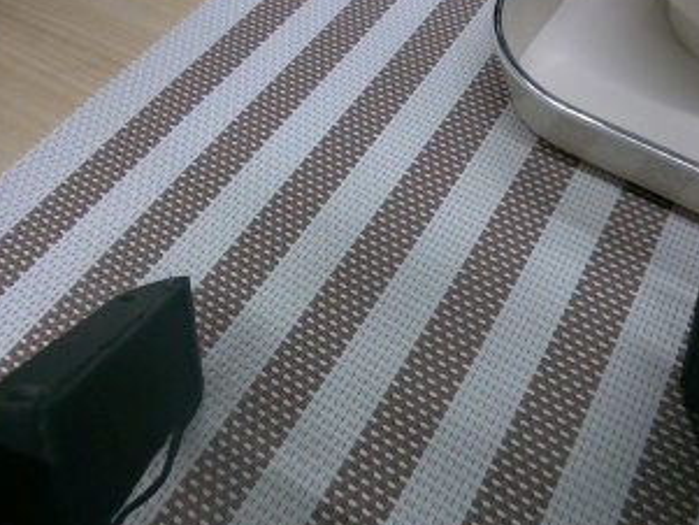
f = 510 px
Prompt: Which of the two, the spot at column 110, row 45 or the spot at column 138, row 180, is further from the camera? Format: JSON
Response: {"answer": "spot at column 110, row 45"}

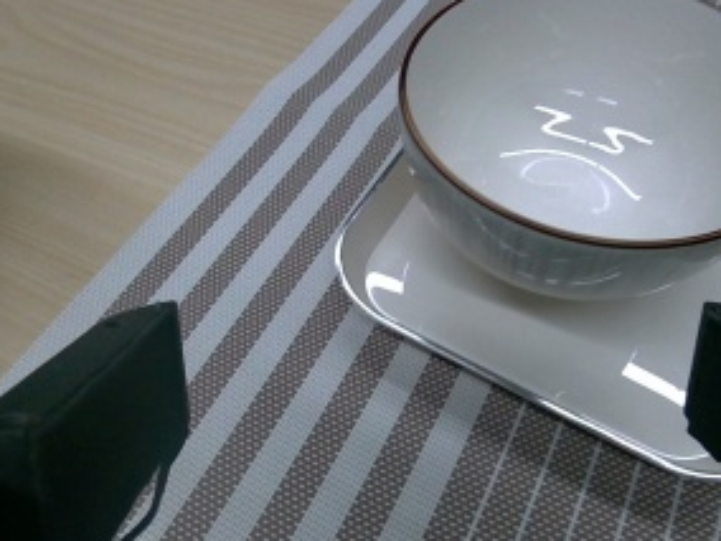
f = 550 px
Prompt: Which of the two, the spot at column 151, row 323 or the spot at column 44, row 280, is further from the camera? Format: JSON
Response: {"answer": "spot at column 44, row 280"}

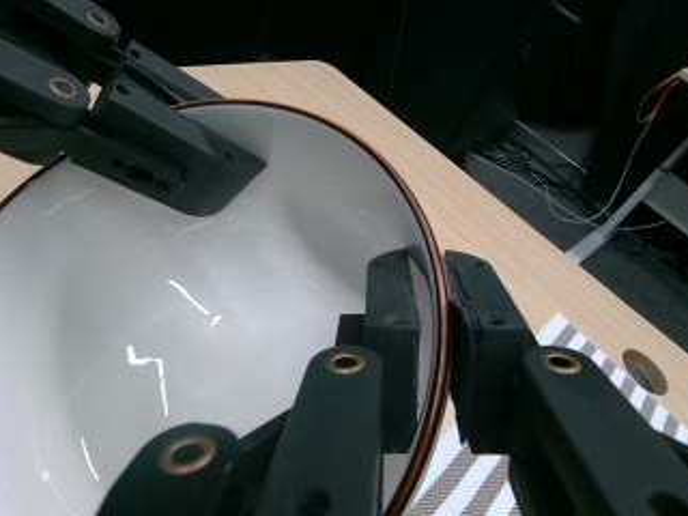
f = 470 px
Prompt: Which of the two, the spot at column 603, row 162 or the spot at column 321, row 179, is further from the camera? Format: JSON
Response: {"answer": "spot at column 603, row 162"}

